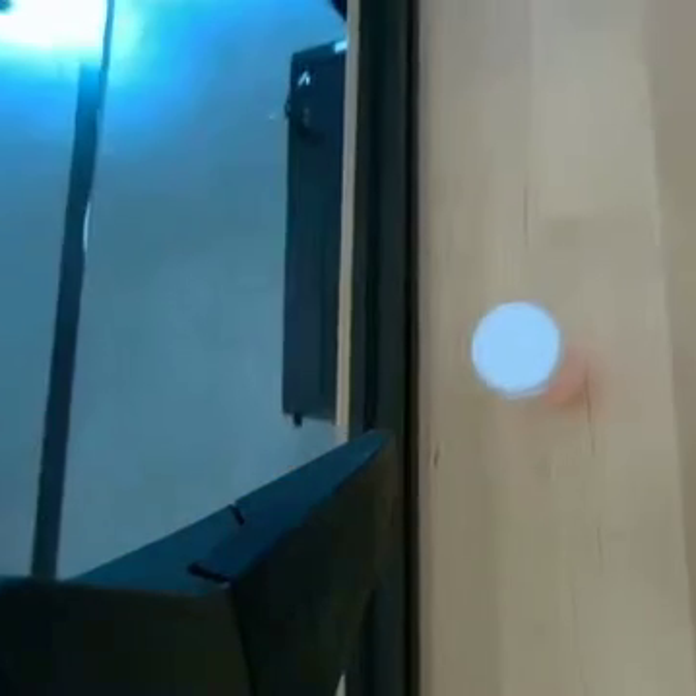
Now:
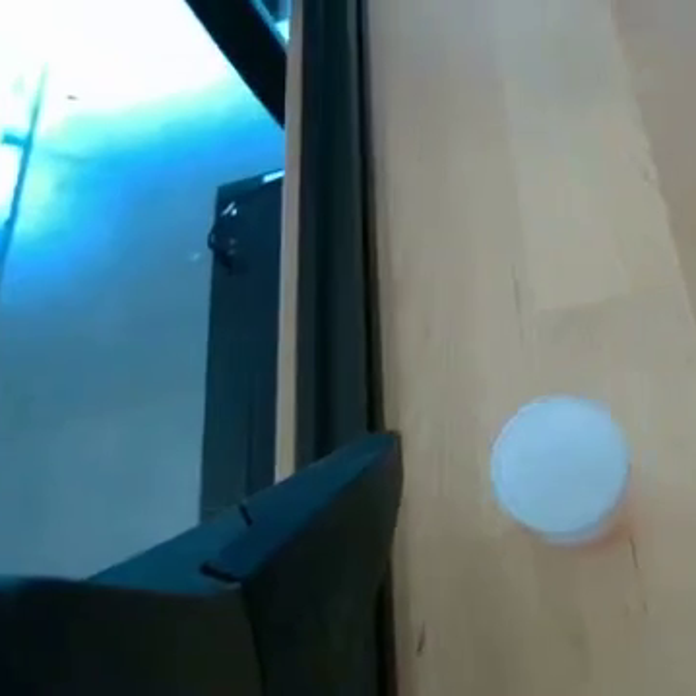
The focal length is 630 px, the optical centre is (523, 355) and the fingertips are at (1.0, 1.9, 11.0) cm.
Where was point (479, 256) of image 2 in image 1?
[499, 166]
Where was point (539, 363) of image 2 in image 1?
[537, 263]
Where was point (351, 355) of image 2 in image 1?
[395, 248]
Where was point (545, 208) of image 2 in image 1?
[555, 128]
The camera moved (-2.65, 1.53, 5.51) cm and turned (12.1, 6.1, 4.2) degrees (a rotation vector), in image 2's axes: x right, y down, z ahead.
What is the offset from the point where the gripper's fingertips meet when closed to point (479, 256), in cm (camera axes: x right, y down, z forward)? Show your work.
In image 1: (499, 166)
Lens distortion: small
With the camera's turn undone = (499, 166) rotated by (-12.1, -6.1, -4.2) degrees = (425, 308)
Shift in x = 425 - 479 = -54 px
Pixels from centre = 425 - 523 = -98 px
Depth = (focal length × move right - pixels from centre × move ahead) / shift = (630 × (-2.65) - (-98) × 5.51) / (-54) = (-1669.5 - (-539.98)) / (-54) = -1129.52 / (-54) = 20.9 cm
Right of the camera = (x - centre x) × depth / focal length = (479 - 523) × 20.9 / 630 = -1.5 cm
Down from the camera = (y - centre y) × depth / focal length = (256 - 355) × 20.9 / 630 = -3.3 cm
From the fingertips = (right, down, depth) - fingertips = (-1.5, -3.3, 20.9) - (1.0, 1.9, 11.0) = (-2.5, -5.2, 9.9) cm
Between the fingers? no
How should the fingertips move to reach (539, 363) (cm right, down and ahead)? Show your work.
In image 1: (537, 263)
Lens distortion: small
With the camera's turn undone = (537, 263) rotated by (-12.1, -6.1, -4.2) degrees = (468, 398)
Shift in x = 468 - 539 = -71 px
Pixels from centre = 468 - 523 = -55 px
Depth = (focal length × move right - pixels from centre × move ahead) / shift = (630 × (-2.65) - (-55) × 5.51) / (-71) = (-1669.5 - (-303.05)) / (-71) = -1366.45 / (-71) = 19.2 cm
Right of the camera = (x - centre x) × depth / focal length = (539 - 523) × 19.2 / 630 = 0.5 cm
Down from the camera = (y - centre y) × depth / focal length = (363 - 355) × 19.2 / 630 = 0.2 cm
From the fingertips = (right, down, depth) - fingertips = (0.5, 0.2, 19.2) - (1.0, 1.9, 11.0) = (-0.5, -1.7, 8.2) cm
Between the fingers? no
